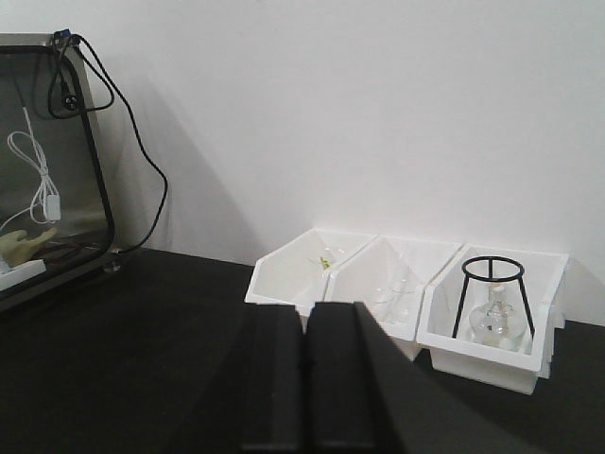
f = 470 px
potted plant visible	no
pixel (x=455, y=195) depth	80 cm
